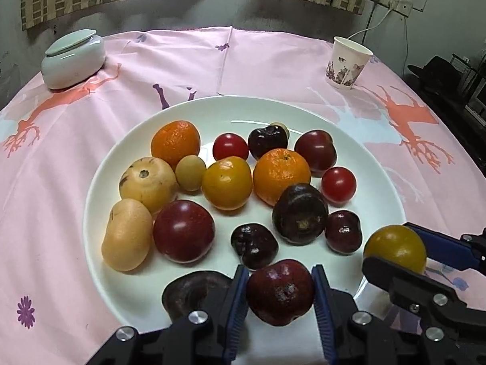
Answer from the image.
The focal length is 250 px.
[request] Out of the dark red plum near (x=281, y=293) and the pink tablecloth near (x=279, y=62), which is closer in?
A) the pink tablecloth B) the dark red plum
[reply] B)
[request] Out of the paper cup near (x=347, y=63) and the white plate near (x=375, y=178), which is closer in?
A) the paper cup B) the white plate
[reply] B)
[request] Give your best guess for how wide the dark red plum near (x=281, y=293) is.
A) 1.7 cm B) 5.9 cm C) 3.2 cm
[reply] C)
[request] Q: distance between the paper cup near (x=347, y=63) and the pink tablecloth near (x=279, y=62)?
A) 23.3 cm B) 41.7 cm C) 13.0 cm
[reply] C)
